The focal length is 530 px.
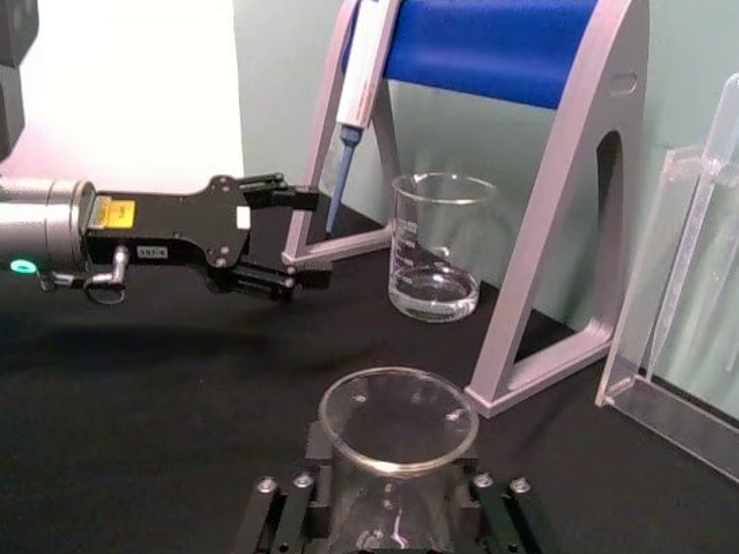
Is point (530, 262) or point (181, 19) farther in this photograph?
point (181, 19)

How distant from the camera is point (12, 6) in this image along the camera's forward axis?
217 mm

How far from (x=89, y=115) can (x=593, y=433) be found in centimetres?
89.2

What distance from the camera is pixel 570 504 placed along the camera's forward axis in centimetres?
30.6

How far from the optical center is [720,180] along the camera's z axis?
30.2 centimetres

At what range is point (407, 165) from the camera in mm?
630

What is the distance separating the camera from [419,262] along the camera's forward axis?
0.465 metres

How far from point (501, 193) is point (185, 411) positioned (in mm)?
349

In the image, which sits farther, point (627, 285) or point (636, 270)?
point (627, 285)

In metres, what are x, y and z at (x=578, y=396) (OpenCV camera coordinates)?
(0.155, 0.088, 0.394)

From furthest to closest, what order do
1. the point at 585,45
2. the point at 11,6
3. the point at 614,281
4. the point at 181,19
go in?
the point at 181,19 > the point at 614,281 > the point at 585,45 > the point at 11,6

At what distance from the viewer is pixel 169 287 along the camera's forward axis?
20.28 inches

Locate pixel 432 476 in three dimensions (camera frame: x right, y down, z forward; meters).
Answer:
(0.017, 0.053, 0.141)

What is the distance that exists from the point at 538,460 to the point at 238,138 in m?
0.868

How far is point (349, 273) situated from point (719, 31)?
36.6 cm

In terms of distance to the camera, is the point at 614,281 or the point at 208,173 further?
the point at 208,173

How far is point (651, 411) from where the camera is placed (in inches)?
14.78

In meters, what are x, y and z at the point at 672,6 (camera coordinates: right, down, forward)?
(0.206, -0.185, 0.360)

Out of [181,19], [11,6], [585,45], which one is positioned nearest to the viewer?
[11,6]

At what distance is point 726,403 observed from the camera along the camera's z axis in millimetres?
384

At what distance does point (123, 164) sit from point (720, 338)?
922 millimetres

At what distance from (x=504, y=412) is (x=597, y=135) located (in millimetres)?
193

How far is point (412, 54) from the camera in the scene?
1.417 feet
